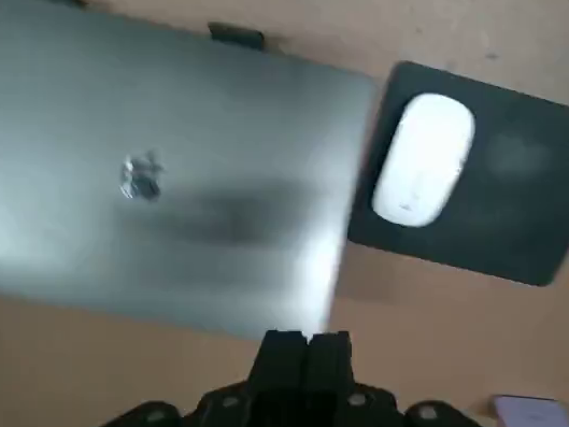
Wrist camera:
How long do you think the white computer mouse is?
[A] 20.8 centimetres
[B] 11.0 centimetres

B

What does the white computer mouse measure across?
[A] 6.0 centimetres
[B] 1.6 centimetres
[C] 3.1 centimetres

A

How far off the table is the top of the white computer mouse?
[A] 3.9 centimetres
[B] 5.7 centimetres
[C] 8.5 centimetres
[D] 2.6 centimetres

D

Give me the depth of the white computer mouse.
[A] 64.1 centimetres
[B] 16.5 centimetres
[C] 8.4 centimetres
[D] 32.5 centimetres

D

